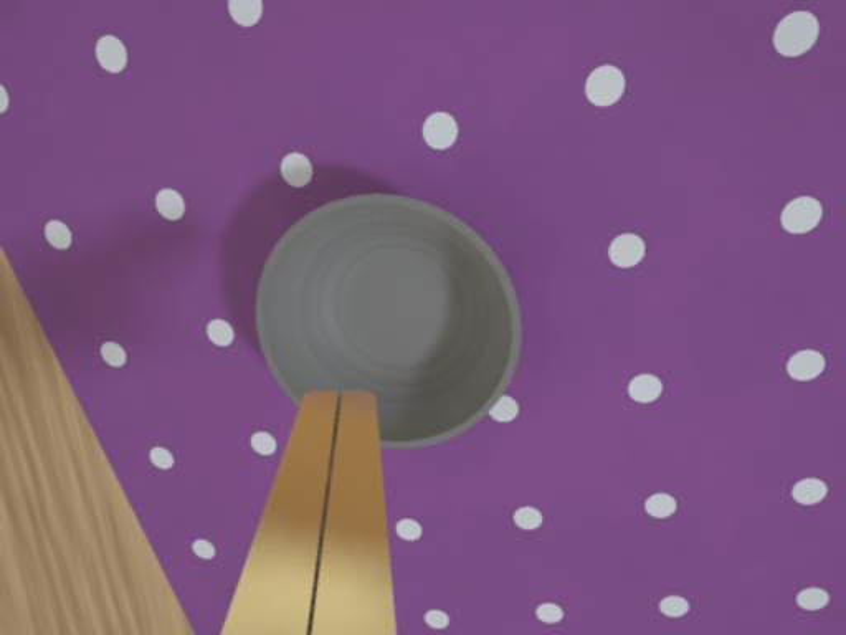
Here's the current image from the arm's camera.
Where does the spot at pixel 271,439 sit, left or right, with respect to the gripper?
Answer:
left
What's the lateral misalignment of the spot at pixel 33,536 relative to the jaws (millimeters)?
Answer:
left by 197
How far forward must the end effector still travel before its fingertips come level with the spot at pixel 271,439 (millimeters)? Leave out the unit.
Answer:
47
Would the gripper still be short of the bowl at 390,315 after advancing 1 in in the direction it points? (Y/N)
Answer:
Y.
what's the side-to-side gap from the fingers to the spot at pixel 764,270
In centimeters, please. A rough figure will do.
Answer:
right by 14
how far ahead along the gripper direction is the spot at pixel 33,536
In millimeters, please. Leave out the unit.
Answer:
27
